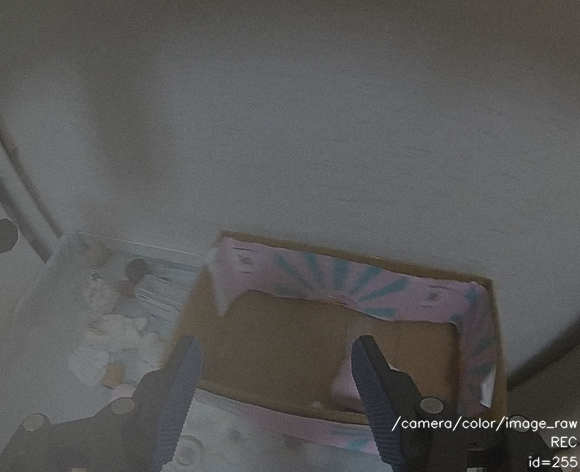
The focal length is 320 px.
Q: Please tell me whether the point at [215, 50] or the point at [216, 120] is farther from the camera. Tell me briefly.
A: It would be the point at [216, 120].
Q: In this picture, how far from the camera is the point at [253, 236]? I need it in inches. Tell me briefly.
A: I'd estimate 13.8 in.
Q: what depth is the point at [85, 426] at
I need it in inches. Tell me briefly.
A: About 2.3 in from the camera.
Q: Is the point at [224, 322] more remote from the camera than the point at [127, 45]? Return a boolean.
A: True
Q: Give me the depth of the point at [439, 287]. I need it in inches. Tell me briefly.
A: Depth: 12.5 in.
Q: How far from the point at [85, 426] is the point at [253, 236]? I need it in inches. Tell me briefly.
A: Around 11.7 in.
